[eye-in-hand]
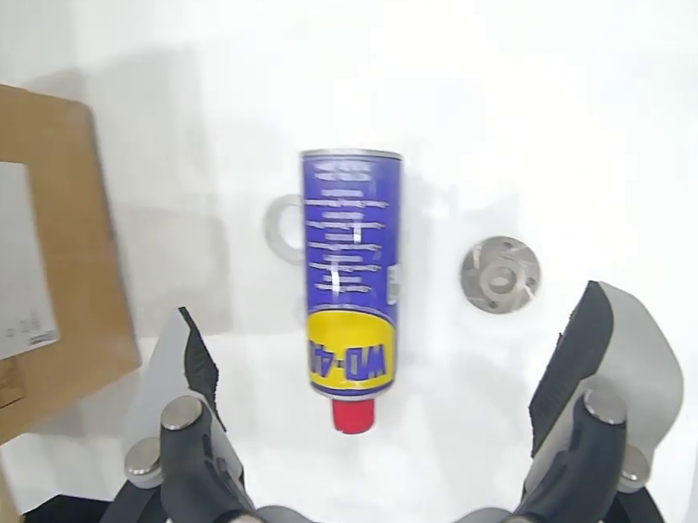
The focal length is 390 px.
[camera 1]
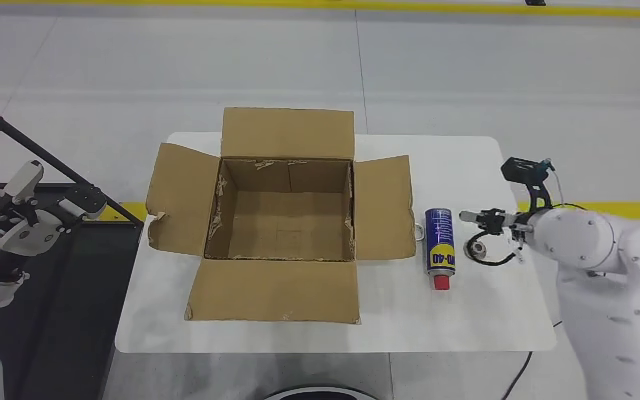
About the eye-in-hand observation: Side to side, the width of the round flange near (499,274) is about 5.6 cm.
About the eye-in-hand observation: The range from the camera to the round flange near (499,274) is 26.7 cm.
